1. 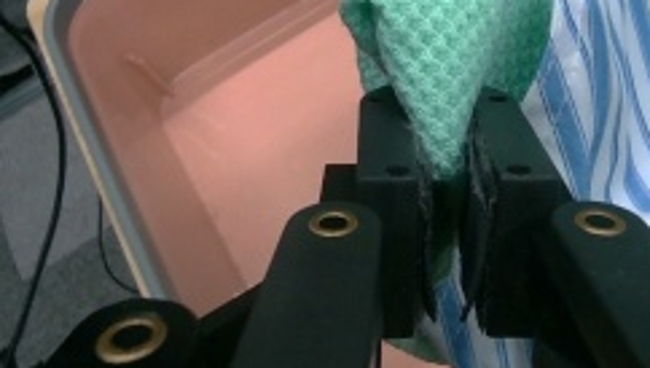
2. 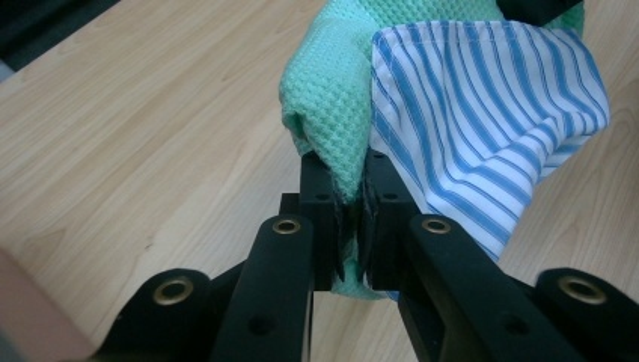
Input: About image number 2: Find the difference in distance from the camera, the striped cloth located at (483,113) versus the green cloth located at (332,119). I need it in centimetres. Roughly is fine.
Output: by 3 cm
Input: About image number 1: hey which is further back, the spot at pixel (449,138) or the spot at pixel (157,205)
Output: The spot at pixel (157,205) is further.
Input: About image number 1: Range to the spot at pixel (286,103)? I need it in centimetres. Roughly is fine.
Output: About 32 cm.
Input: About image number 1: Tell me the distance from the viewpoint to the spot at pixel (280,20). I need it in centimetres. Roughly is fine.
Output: 34 cm from the camera.
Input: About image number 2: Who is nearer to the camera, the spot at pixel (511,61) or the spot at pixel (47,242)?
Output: The spot at pixel (511,61) is closer.
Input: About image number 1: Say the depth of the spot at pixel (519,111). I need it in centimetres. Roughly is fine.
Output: It's 10 cm away.
